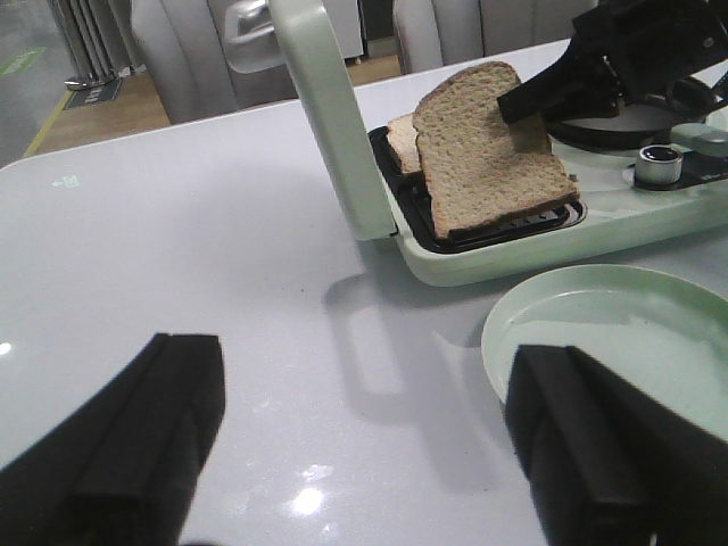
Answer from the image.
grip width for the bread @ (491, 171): 3.9 inches
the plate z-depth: 16.0 inches
